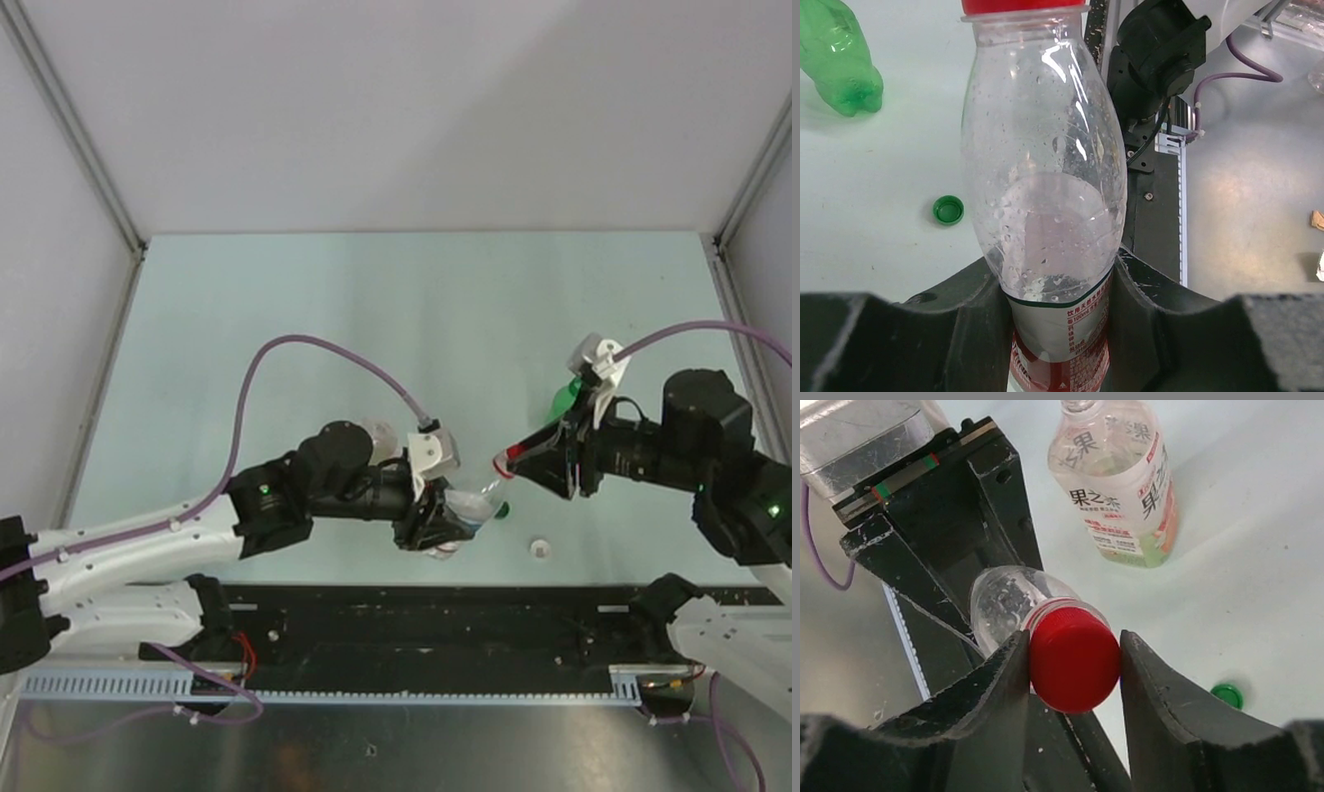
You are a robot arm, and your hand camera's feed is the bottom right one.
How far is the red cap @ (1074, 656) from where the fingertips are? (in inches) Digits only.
0.6
